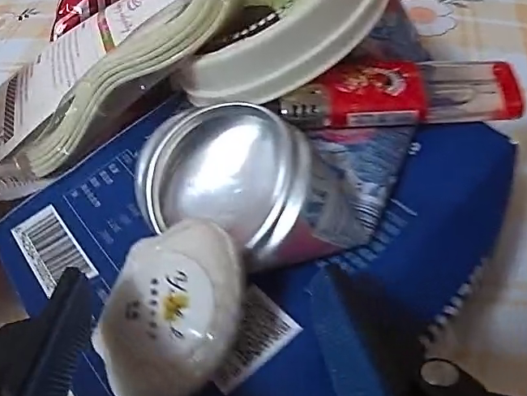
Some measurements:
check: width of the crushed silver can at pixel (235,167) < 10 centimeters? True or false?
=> True
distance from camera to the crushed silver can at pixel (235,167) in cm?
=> Roughly 13.8 centimeters.
